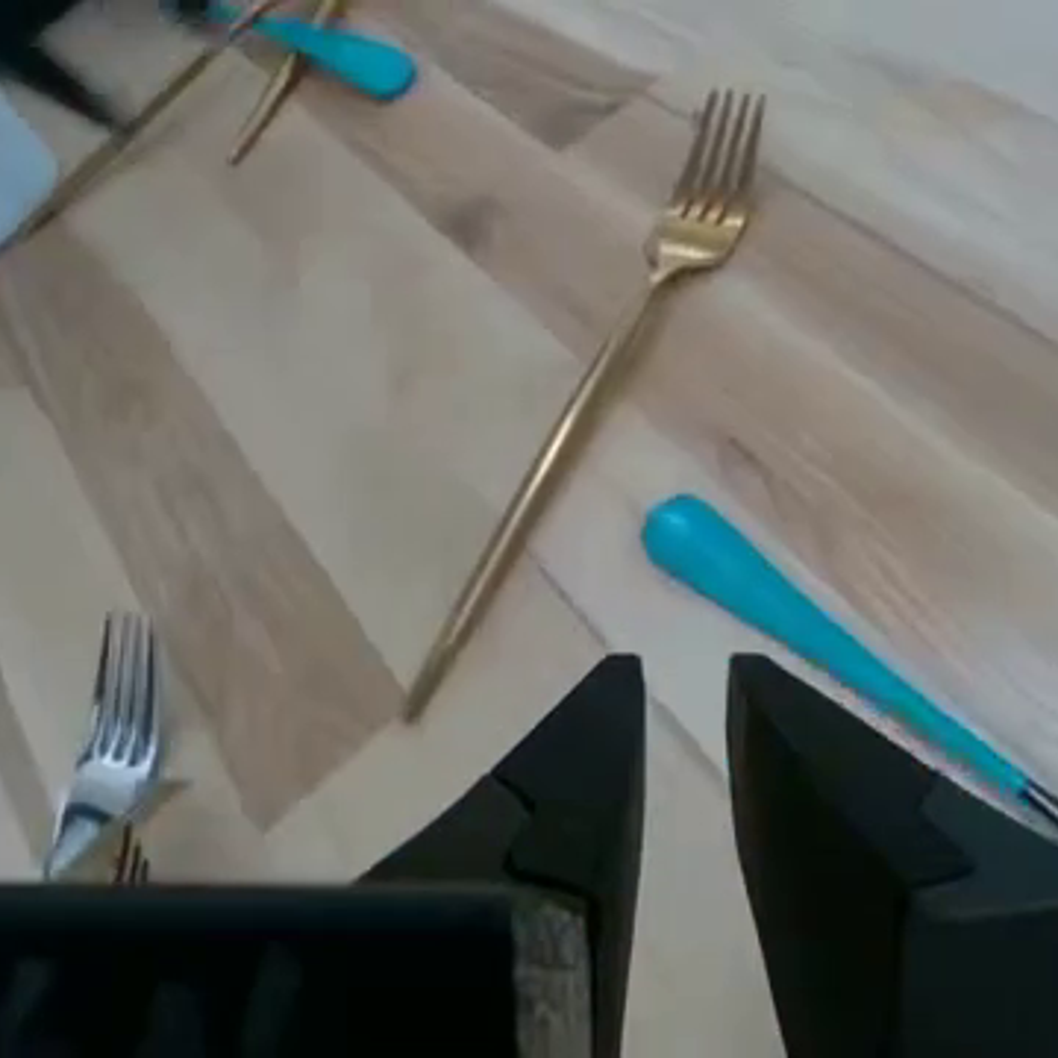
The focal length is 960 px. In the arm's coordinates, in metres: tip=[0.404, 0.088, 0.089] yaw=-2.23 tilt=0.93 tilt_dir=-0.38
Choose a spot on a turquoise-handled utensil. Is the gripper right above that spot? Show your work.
Turquoise-handled utensil: pixel (821, 636)
Where the gripper would land: (811, 847)
Gap right in the picture ≈ 0.007 m
Gap up in the picture ≈ 0.042 m
Picture right, in the arm's axes = (cos(yaw), sin(yaw)) = (cos(-2.23), sin(-2.23)) = (-0.612, -0.790)
Picture up, in the arm's axes = (-sin(yaw), cos(yaw)) = (0.790, -0.612)
Move = gap right × picture right + gap up × picture up = 0.007 × (-0.612, -0.790) + 0.042 × (0.790, -0.612) = (0.029, -0.031) m
New position = tip + move = (0.404, 0.088) + (0.029, -0.031) = (0.433, 0.057) m
Distance to move = √(0.029² + (-0.031)²) = 0.042 m
Lined up (within 0.02 m)? 0.042 ≥ 0.02, so no
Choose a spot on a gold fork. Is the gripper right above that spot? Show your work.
Gold fork: pixel (598, 398)
Where the gripper would land: (811, 847)
Gap right in the picture ≈ -0.043 m
Gap up in the picture ≈ 0.114 m
Picture right, in the arm's axes = (cos(yaw), sin(yaw)) = (cos(-2.23), sin(-2.23)) = (-0.612, -0.790)
Picture up, in the arm's axes = (-sin(yaw), cos(yaw)) = (0.790, -0.612)
Move = gap right × picture right + gap up × picture up = -0.043 × (-0.612, -0.790) + 0.114 × (0.790, -0.612) = (0.116, -0.036) m
New position = tip + move = (0.404, 0.088) + (0.116, -0.036) = (0.520, 0.052) m
Distance to move = √(0.116² + (-0.036)²) = 0.121 m
Lined up (within 0.02 m)? 0.121 ≥ 0.02, so no
